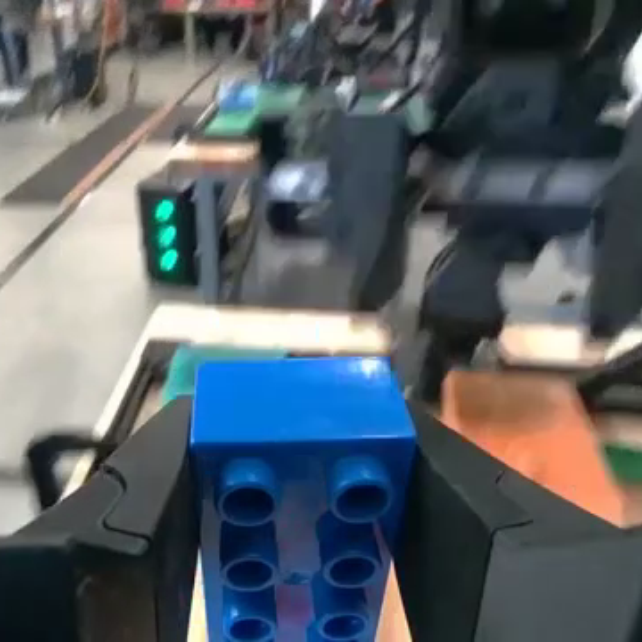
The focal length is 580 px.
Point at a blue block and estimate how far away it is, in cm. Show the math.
Pixel: (302, 430)
Edge pixels: (200, 499), (402, 499)
Apparent size = 402 - 200 = 202 px
True size ≈ 3.0 cm
Distance from the camera = focal length * true size / apparent size = 580 * 3.0 / 202 = 8.6 cm
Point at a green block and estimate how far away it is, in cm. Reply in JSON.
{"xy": [639, 464], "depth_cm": 57.7}
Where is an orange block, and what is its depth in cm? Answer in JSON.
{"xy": [516, 411], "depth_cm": 59.3}
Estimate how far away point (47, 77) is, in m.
6.00
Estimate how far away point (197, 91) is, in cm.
615.3
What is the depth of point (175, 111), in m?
5.84
